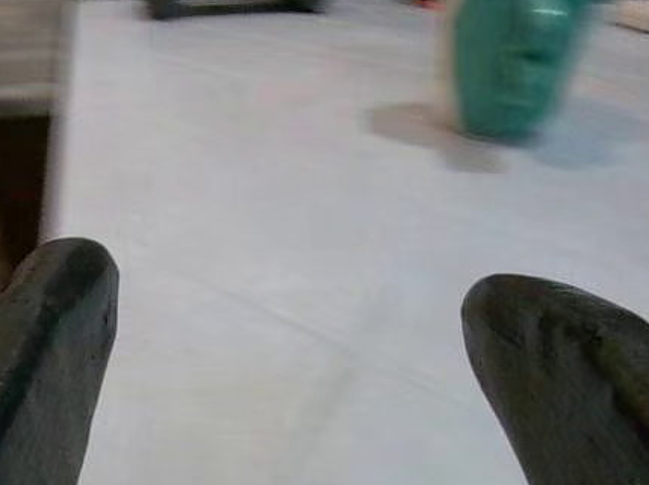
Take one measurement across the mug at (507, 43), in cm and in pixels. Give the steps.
Real span ≈ 6.8 cm
Edges: (444, 33), (577, 54)
Span in the image = √((577 − 444)² + (54 − 33)²) = 135 px
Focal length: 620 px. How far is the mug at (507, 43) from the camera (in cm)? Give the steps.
Distance = focal length × real span ÷ span in the image = 620 × 6.8 ÷ 135 = 31.2 cm
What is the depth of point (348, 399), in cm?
18.1
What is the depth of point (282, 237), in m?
0.257
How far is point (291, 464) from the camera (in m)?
0.160
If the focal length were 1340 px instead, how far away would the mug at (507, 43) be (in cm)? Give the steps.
Distance = focal length × real span ÷ span in the image = 1340 × 6.8 ÷ 135 = 67.5 cm
